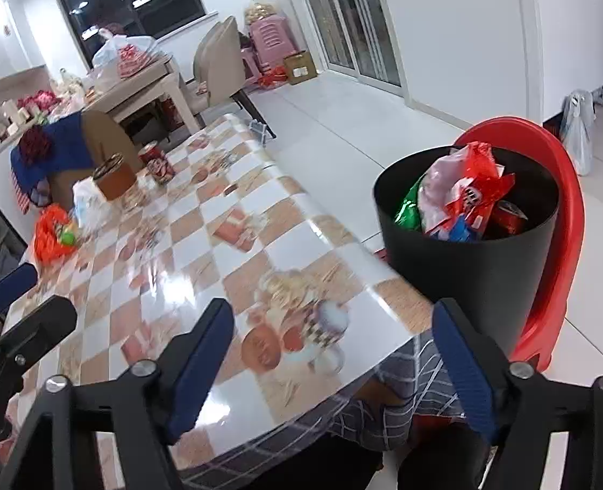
Operator: What depth does the camera see the point at x=481, y=359 at?
Robot: Roughly 0.075 m.
Operator: need distance the point at x=346, y=137 to the point at x=521, y=96
Robot: 0.950 m
Operator: What depth would a depth sensor at the camera report for the point at x=558, y=319?
Robot: Roughly 0.438 m.
Operator: Can you see whether the point at x=249, y=92 or the point at x=346, y=137 is farther from the camera?
Robot: The point at x=249, y=92, it's more distant.
